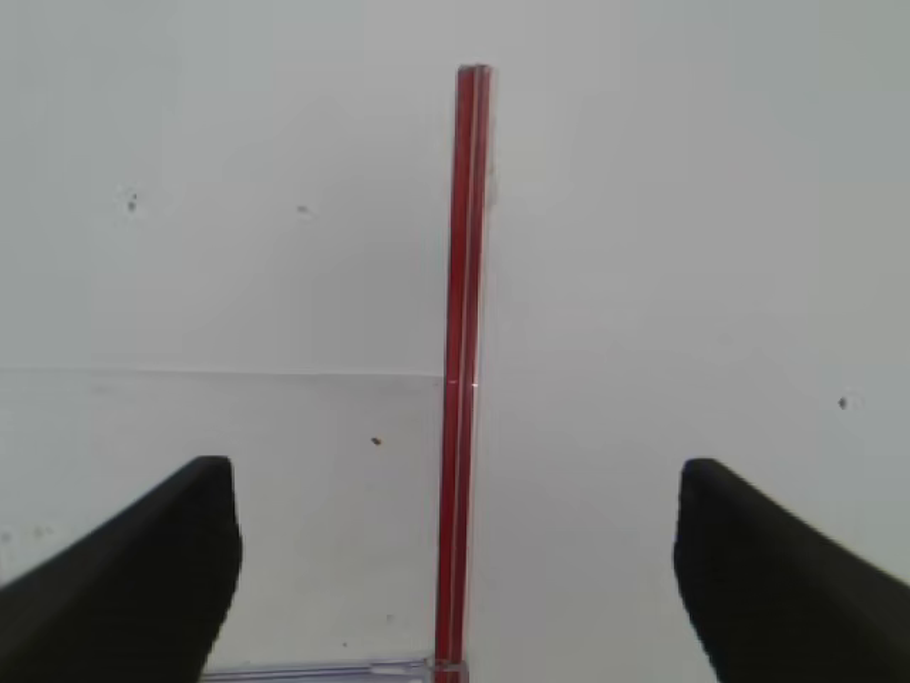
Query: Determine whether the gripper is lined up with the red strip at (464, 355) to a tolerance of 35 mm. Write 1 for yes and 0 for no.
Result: 1
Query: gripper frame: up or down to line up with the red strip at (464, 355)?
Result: down
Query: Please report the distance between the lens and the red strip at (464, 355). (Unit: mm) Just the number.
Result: 236
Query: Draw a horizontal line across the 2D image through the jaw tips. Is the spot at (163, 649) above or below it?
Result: below
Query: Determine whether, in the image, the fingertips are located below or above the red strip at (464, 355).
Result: below
